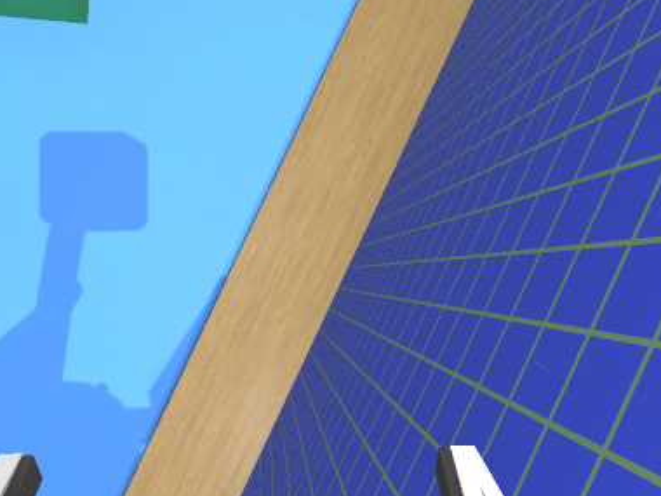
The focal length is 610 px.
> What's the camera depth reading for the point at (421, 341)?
0.523 m
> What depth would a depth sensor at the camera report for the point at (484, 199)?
0.546 m
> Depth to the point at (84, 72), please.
0.310 m
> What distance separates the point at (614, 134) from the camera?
0.360 m
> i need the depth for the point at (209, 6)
0.318 m
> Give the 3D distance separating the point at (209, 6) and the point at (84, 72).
0.072 m
